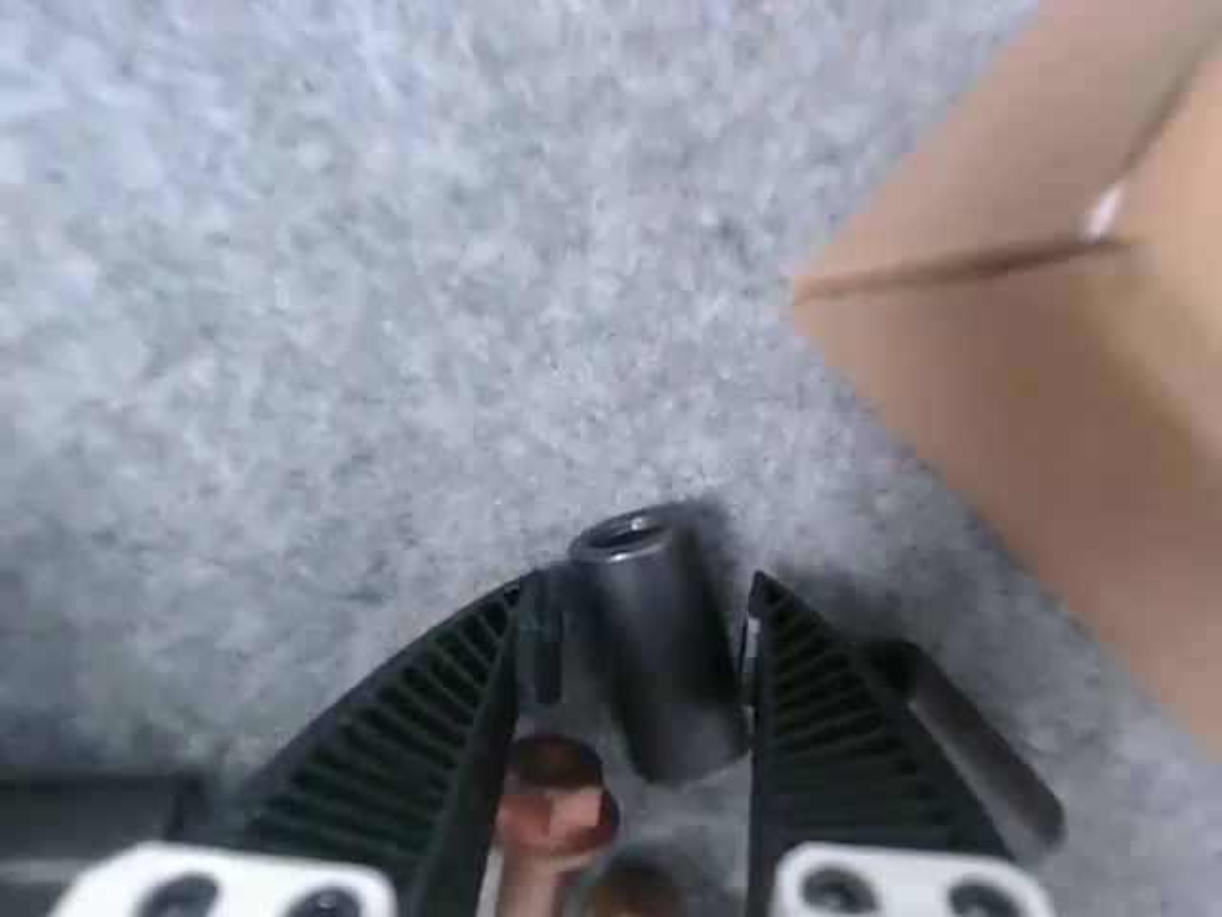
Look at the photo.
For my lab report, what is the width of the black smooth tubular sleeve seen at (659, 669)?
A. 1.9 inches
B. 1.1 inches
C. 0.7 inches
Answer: C
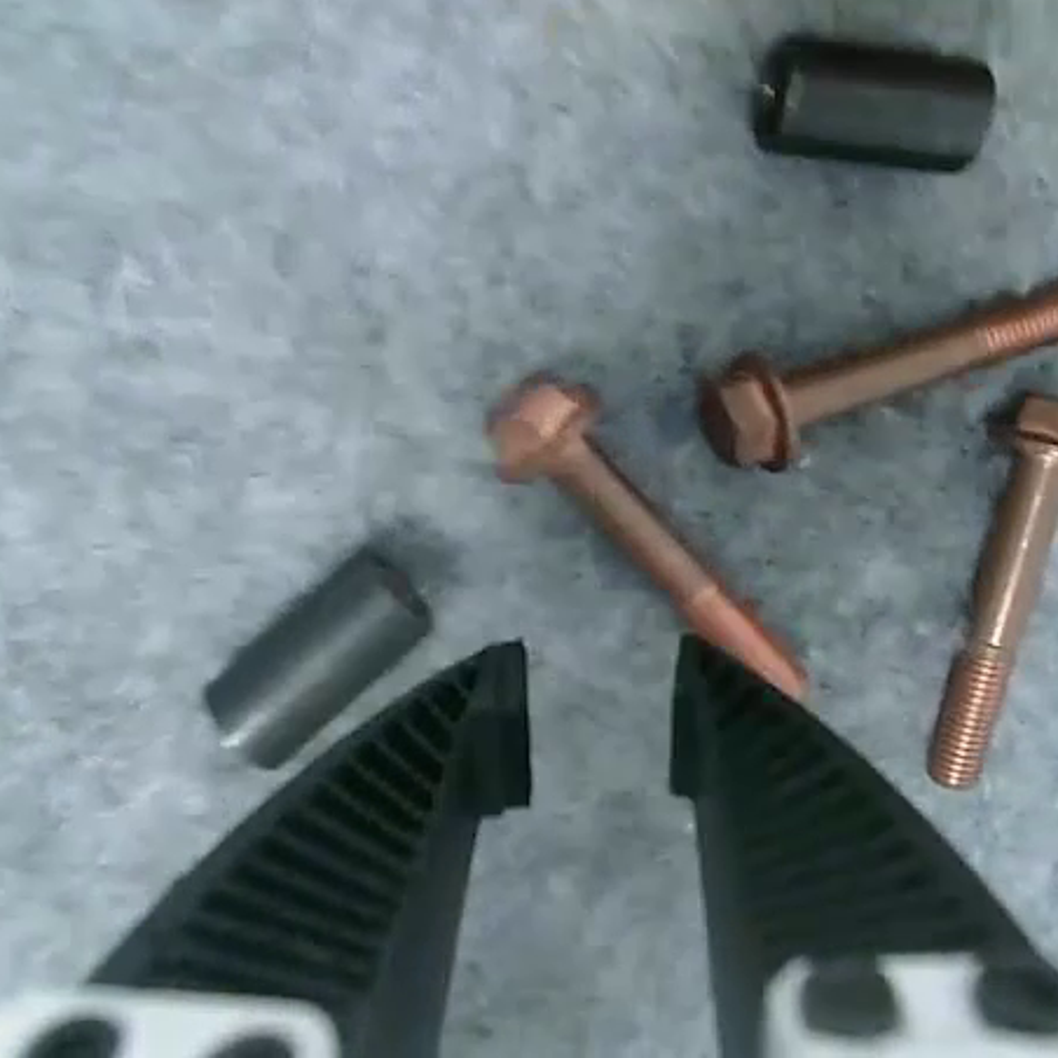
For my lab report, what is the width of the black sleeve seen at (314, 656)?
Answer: 0.7 inches
